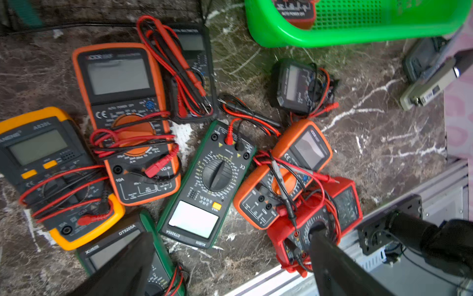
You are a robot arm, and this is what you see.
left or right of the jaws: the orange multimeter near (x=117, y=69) left
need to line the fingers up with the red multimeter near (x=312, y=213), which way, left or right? right
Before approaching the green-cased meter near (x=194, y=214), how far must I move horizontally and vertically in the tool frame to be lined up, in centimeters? 5.1 centimeters left, then 9.7 centimeters down
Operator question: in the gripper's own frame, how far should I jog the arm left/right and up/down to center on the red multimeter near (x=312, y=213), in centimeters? 12.9 centimeters right, then 11.5 centimeters down
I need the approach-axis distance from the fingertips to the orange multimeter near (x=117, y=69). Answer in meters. approx. 0.134 meters
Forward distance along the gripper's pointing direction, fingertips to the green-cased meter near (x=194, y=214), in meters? approx. 0.108 meters
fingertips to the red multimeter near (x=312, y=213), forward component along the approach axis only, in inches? approx. 5.0 inches
